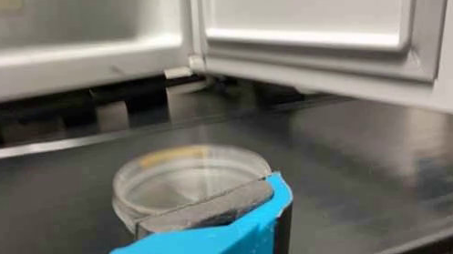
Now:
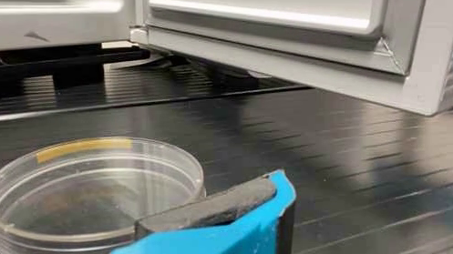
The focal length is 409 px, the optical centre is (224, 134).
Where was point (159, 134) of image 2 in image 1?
[221, 145]
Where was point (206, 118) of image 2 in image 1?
[261, 131]
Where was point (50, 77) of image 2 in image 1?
[123, 105]
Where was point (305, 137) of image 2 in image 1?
[350, 141]
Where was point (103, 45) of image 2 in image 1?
[167, 75]
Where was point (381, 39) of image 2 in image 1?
[410, 52]
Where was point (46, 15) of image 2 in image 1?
[121, 53]
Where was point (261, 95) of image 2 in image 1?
[308, 109]
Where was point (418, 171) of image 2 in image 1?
out of view
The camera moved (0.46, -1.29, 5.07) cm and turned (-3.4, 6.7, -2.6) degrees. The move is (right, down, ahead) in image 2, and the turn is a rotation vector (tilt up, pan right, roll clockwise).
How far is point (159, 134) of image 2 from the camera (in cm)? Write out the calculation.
Same point in image 1: (221, 145)
Lens distortion: small
With the camera's turn undone = (221, 145) rotated by (3.4, -6.7, 2.6) degrees = (173, 119)
Parallax in y = 119 - 134 = -15 px
Pixels from centre = 119 - 134 = -15 px
Depth = (focal length * move down - pixels from centre * move ahead) / parallax = (409 * (-1.29) - (-15) * 5.07) / (-15) = (-527.61 - (-76.05)) / (-15) = -451.56 / (-15) = 30.1 cm
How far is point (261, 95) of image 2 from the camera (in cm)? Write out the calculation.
Same point in image 1: (308, 109)
Lens distortion: small
With the camera's turn undone = (308, 109) rotated by (3.4, -6.7, 2.6) degrees = (261, 88)
Parallax in y = 88 - 95 = -7 px, too small to triangulate
Depth ≈ 42.5 cm
